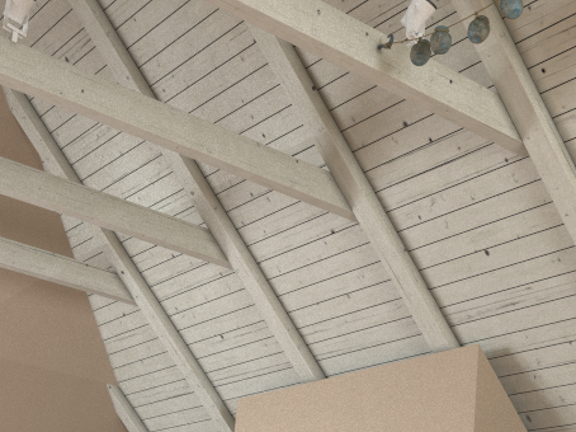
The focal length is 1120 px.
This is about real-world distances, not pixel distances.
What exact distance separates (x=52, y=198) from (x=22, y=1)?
0.76m

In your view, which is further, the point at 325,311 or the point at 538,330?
the point at 325,311

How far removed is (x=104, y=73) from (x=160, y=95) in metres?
0.23

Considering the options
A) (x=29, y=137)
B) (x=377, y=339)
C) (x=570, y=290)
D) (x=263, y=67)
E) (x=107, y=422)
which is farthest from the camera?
(x=107, y=422)

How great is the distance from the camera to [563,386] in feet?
9.76

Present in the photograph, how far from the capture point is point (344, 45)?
7.82 ft

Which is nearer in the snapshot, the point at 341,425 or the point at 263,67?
the point at 263,67

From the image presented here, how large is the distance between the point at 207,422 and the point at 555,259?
1.82m

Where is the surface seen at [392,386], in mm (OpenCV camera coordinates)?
(306, 491, 3234)

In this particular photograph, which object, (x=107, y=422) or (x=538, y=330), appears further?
(x=107, y=422)

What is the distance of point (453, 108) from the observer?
2548 millimetres

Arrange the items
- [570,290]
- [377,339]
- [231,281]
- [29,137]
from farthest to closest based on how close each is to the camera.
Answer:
[29,137], [231,281], [377,339], [570,290]

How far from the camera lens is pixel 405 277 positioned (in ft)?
10.2

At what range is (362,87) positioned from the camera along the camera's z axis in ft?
9.69

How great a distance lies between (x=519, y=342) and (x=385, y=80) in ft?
3.01

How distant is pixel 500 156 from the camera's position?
2.77 metres

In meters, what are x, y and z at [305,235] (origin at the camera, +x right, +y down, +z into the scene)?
(0.05, 0.06, 3.35)

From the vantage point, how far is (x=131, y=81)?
3454 millimetres

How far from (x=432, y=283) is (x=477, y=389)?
0.33 metres

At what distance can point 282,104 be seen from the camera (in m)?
3.16

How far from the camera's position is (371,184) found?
122 inches

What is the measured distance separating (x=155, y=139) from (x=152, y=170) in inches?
33.9

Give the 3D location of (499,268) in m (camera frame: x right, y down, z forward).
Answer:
(0.55, 0.14, 2.94)
